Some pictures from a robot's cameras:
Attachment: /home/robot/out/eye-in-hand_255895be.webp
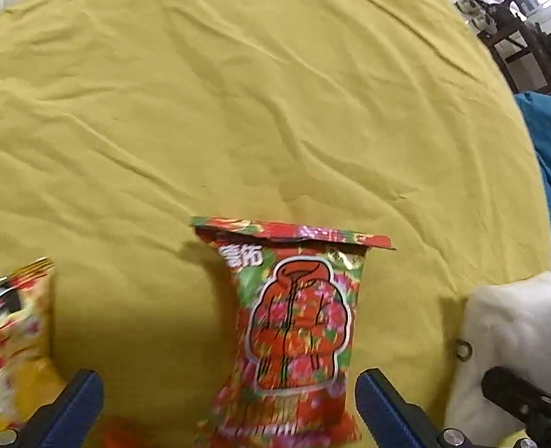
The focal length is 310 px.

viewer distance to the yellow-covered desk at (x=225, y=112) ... 14.6 cm
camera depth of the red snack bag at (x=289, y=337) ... 11.9 cm
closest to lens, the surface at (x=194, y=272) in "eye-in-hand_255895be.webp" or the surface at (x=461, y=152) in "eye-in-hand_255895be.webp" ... the surface at (x=194, y=272) in "eye-in-hand_255895be.webp"
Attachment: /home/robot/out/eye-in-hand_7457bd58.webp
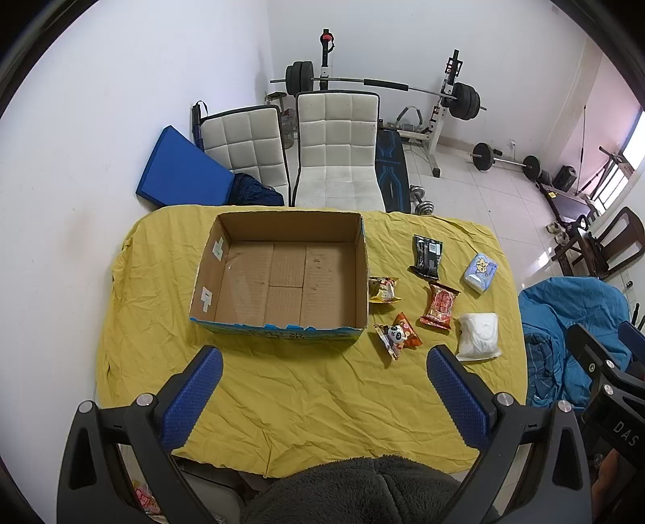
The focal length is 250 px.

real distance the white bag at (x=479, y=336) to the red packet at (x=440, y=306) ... 11.6 cm
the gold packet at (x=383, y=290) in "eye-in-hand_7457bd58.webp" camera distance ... 52.0 cm
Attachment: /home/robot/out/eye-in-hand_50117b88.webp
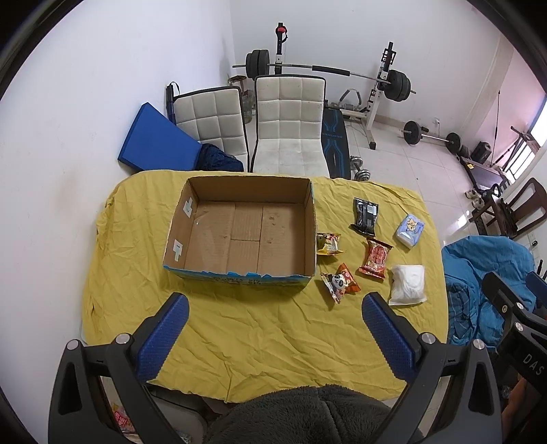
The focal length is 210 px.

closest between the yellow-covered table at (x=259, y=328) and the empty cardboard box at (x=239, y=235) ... the yellow-covered table
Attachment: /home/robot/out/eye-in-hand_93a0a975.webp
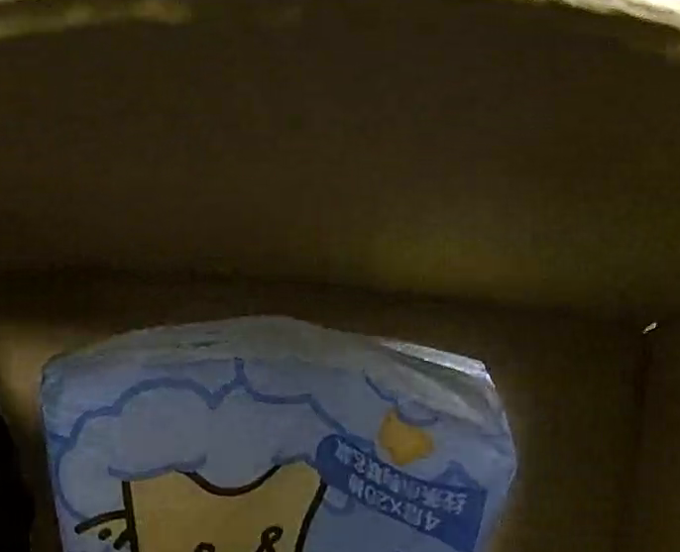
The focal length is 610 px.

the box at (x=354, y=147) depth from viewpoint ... 6.8 cm
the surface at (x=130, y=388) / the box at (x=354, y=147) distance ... 4.1 cm
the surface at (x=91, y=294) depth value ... 14.4 cm
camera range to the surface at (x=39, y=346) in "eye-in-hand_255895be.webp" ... 10.9 cm
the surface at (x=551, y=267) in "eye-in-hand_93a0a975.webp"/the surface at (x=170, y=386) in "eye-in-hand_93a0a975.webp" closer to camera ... the surface at (x=170, y=386) in "eye-in-hand_93a0a975.webp"
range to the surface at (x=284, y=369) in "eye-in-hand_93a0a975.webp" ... 8.1 cm
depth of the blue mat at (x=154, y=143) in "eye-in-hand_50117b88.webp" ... 74.0 cm
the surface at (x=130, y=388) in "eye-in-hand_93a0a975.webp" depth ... 7.4 cm
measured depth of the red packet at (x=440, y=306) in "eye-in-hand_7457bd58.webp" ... 51.2 cm
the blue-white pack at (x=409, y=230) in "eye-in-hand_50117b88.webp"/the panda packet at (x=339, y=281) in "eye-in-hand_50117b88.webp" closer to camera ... the panda packet
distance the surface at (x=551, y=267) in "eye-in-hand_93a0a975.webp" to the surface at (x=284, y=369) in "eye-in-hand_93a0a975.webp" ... 5.1 cm
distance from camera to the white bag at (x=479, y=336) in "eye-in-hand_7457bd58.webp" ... 44.5 cm
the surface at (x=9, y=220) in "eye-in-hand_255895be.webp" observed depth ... 11.7 cm
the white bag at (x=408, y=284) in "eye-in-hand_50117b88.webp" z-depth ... 44.4 cm
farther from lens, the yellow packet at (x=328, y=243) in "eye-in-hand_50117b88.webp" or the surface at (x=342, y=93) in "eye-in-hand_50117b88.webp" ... the surface at (x=342, y=93) in "eye-in-hand_50117b88.webp"
